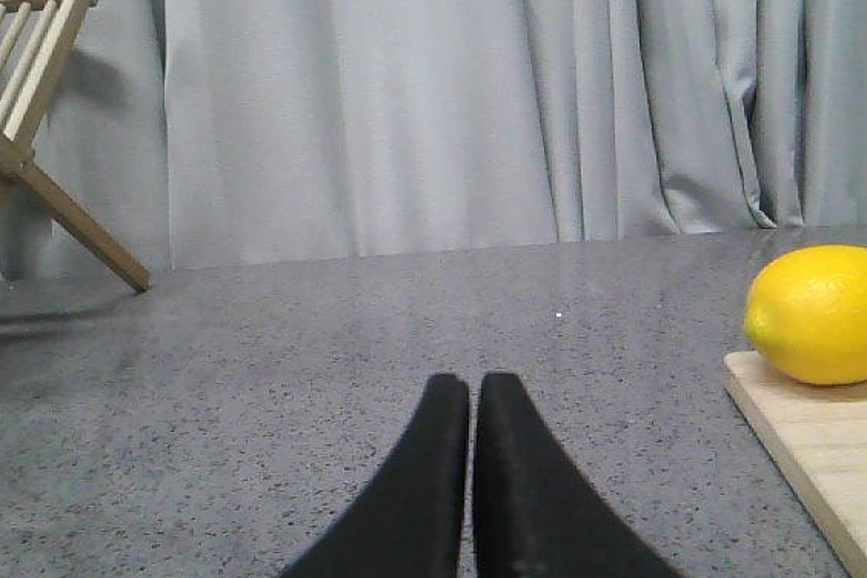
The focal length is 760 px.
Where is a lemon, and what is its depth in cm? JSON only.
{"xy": [838, 314], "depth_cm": 33.4}
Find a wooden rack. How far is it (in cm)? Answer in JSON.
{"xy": [36, 122], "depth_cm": 55.3}
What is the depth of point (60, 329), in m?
0.594
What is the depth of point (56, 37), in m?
0.587
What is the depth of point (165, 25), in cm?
71.6
